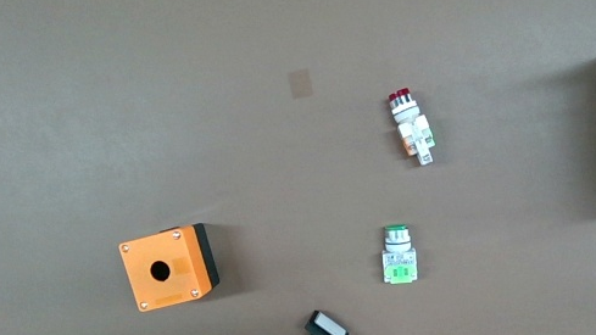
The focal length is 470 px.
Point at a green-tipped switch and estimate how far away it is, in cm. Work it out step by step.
Position in the image: (400, 263)
Endpoints: (399, 225), (399, 283)
Span in the image = 283 − 225 = 58 px
True span ≈ 6.4 cm
Depth = focal length × true span ÷ span in the image = 470 × 6.4 ÷ 58 = 51.9 cm
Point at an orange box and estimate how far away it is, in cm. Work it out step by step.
Position in the image: (170, 263)
Endpoints: (129, 279), (211, 256)
Span in the image = √((211 − 129)² + (279 − 256)²) = 85 px
True span ≈ 8.8 cm
Depth = focal length × true span ÷ span in the image = 470 × 8.8 ÷ 85 = 48.7 cm
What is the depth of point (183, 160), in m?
0.540
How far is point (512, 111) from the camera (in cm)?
52.5
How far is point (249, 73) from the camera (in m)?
0.524
